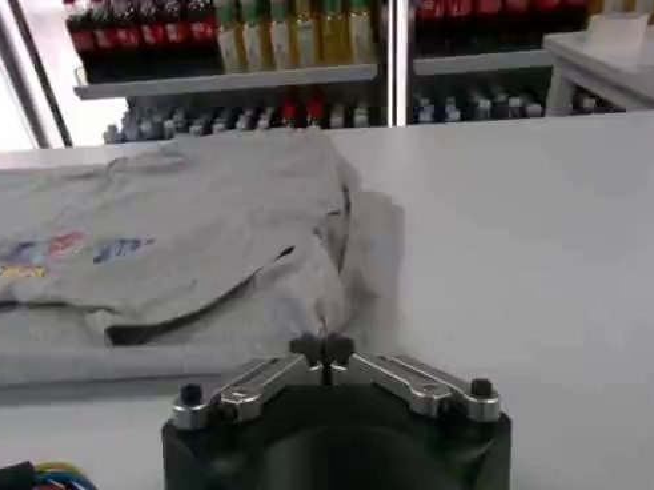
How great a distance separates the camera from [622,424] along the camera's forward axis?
0.636ft

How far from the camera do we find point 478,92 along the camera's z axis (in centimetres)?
133.7

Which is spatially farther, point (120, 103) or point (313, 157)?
point (120, 103)

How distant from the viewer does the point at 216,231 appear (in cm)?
35.3

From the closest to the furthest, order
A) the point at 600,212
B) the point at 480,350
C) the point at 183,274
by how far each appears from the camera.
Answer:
the point at 480,350 → the point at 183,274 → the point at 600,212

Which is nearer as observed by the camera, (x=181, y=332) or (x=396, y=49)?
(x=181, y=332)

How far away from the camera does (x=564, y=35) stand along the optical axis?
99.4 centimetres

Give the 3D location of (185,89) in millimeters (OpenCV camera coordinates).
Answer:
(-408, -446, 1263)

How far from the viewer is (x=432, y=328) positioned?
252 millimetres

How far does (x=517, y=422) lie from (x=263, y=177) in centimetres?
32.1

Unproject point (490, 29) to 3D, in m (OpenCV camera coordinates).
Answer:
(0.431, -0.566, 1.184)

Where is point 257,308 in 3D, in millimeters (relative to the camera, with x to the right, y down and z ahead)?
(-42, 38, 266)

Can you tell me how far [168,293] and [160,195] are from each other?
0.174 m

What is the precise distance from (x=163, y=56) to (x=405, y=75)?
0.696m

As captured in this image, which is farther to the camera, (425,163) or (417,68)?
(417,68)

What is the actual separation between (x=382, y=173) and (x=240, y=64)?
965 millimetres

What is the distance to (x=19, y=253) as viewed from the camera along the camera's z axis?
0.351 metres

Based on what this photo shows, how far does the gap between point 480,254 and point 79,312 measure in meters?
0.271

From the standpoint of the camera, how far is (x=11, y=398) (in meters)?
0.228

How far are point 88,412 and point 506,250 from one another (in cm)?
27.5

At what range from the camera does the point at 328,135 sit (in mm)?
545

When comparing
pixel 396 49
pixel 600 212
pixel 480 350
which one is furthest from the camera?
pixel 396 49

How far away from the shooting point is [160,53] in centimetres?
125.7
